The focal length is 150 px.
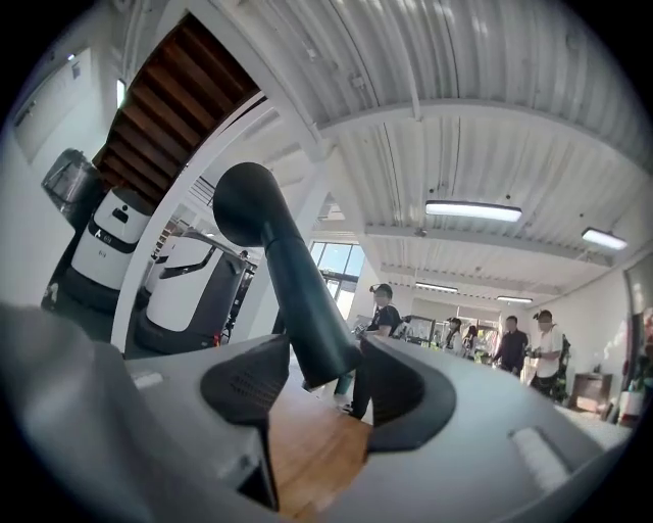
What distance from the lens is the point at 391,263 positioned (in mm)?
4244

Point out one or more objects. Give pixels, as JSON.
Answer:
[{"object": "white machine", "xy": [120, 245]}]

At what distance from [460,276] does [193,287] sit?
5199 mm

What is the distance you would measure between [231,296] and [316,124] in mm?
1908

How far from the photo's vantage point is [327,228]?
6938 millimetres

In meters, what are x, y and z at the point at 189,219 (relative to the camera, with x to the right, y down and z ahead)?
(-5.551, -1.630, 4.851)

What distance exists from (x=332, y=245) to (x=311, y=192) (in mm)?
6619

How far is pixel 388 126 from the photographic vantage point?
122.1 centimetres

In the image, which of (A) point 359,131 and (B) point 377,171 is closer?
(A) point 359,131

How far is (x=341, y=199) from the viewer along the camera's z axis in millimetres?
2193

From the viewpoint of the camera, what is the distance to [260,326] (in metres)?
1.108

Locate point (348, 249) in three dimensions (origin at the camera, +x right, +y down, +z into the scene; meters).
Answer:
(1.071, -0.524, 7.987)

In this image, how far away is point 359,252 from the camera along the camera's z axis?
766.0 cm

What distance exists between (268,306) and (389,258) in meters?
3.602

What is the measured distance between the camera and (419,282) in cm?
430.8

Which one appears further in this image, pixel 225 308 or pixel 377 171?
pixel 377 171

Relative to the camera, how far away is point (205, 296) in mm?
1079

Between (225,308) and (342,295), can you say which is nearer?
(225,308)
